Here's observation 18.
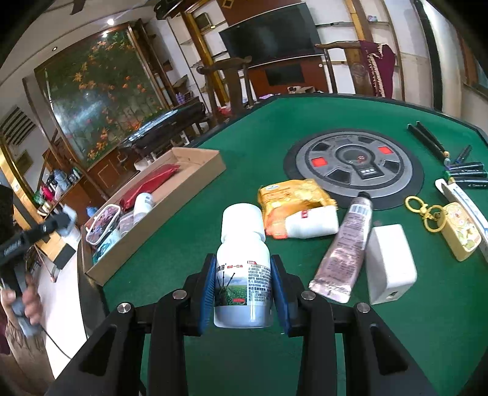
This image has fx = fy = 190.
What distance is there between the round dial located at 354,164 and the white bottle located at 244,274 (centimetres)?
23.1 centimeters
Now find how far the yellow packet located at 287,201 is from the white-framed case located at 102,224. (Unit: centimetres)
33.8 centimeters
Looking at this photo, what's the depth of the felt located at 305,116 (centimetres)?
42.3 centimeters
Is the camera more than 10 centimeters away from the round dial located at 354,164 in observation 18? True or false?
true
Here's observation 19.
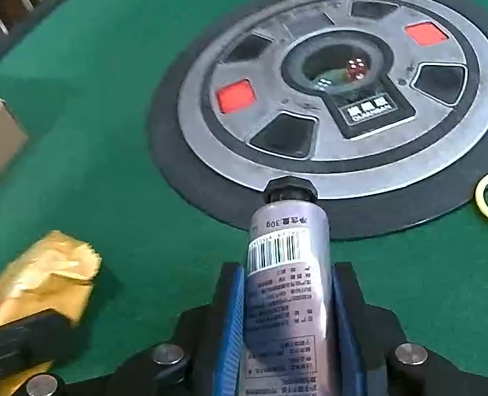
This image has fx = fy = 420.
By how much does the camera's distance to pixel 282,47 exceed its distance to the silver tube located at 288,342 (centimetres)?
15.2 centimeters
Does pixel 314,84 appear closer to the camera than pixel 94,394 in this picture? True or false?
false
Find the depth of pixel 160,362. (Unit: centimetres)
8.0 centimeters
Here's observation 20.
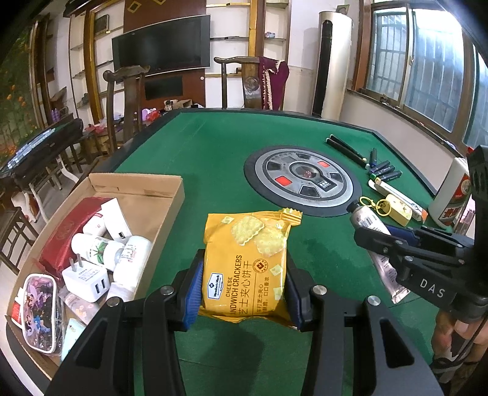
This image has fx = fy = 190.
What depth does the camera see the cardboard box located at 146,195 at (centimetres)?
26.9 centimeters
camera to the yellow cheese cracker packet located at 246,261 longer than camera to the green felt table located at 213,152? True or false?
false
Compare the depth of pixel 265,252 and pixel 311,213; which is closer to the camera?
pixel 265,252
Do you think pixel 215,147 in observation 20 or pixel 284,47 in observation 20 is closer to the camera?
pixel 215,147 in observation 20
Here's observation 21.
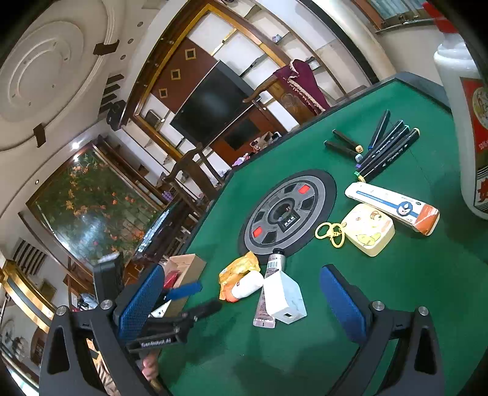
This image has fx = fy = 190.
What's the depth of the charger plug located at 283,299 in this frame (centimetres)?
16.3 centimeters
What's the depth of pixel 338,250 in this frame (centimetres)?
20.2 centimeters
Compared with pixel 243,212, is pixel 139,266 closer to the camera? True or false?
false
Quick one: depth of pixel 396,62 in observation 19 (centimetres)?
21.5 centimeters
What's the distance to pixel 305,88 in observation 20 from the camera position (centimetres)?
192.5 centimeters
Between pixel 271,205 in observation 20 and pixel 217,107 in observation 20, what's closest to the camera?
pixel 271,205 in observation 20
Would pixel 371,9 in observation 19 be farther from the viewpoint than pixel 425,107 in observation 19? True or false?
true
